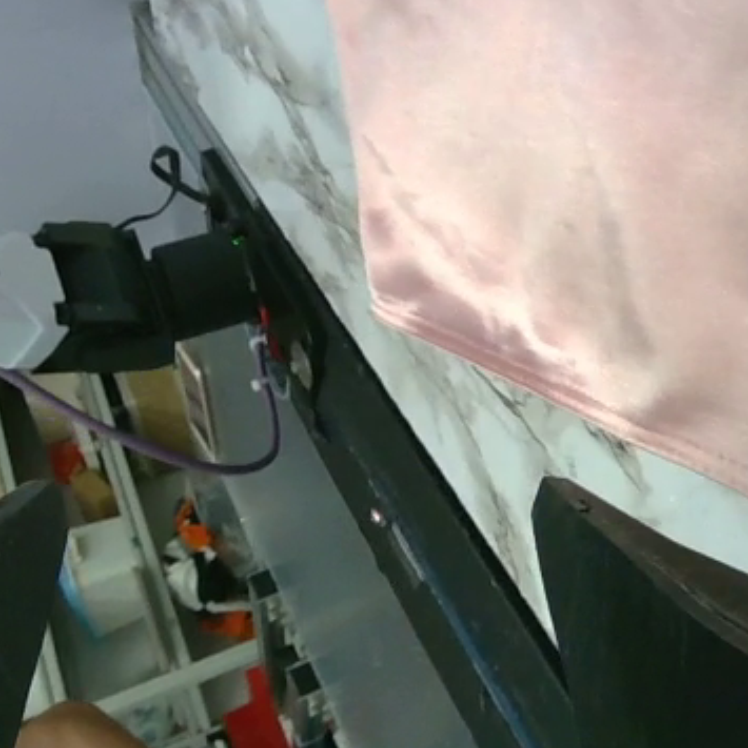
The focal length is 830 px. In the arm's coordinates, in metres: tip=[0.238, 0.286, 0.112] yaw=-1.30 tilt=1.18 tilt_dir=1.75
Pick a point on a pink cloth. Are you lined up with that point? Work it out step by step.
Pink cloth: pixel (673, 121)
Where the gripper would land, going straight down: (738, 345)
Offset right in the picture ≈ -0.033 m
Offset up in the picture ≈ 0.037 m
Picture right, in the arm's axes = (cos(yaw), sin(yaw)) = (cos(-1.30), sin(-1.30)) = (0.267, -0.964)
Picture up, in the arm's axes = (-sin(yaw), cos(yaw)) = (0.964, 0.267)
Move = offset right * picture right + offset up * picture up = -0.033 * (0.267, -0.964) + 0.037 * (0.964, 0.267) = (0.027, 0.042) m
Target = tip + move = (0.238, 0.286) + (0.027, 0.042) = (0.265, 0.328) m
Distance to move = sqrt(0.027^2 + 0.042^2) = 0.050 m
Lined up (within 0.02 m)? 0.050 >= 0.02, so no
